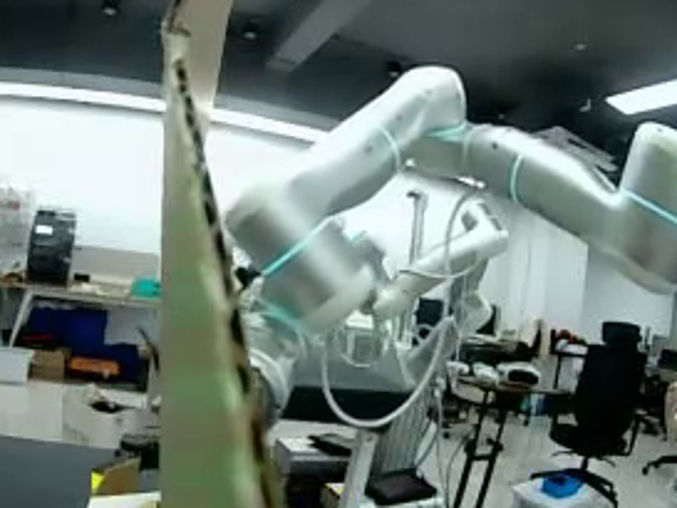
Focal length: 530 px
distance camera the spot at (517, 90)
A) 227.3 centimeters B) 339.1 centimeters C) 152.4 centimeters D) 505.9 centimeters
D
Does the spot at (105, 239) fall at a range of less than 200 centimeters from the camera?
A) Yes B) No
B
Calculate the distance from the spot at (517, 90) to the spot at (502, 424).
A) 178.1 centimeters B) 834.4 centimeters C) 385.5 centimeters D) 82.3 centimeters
C
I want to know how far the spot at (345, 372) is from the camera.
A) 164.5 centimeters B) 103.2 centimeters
A
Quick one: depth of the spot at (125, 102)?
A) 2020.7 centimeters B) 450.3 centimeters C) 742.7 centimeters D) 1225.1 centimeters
B
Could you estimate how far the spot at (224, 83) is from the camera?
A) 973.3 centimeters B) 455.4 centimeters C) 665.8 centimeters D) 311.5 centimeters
B
